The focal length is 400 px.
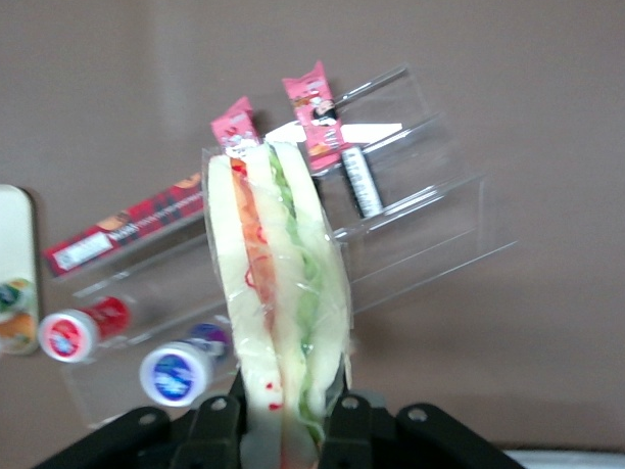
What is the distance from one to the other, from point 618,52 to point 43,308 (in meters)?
0.894

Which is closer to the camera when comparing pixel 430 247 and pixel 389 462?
pixel 389 462

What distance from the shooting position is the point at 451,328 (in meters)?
0.542

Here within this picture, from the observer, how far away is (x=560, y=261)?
1.685 ft

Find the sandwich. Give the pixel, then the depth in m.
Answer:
(279, 296), 0.135 m

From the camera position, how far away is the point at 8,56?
602mm

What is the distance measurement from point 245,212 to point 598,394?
60.2 centimetres

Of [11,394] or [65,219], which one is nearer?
[65,219]

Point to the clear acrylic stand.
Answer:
(399, 229)

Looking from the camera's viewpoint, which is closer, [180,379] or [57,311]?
[180,379]

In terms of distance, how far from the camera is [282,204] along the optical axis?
15.2 cm

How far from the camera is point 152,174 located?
584 millimetres

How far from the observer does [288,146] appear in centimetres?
17.0

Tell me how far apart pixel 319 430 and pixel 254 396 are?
0.073 ft

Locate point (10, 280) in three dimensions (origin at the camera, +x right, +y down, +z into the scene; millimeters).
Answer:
(-478, 73, 629)

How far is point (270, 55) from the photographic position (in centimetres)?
54.6

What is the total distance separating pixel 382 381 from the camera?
0.562 metres

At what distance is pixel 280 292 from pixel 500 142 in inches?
18.85

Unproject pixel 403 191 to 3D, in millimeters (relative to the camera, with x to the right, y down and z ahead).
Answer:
(125, -59, 535)
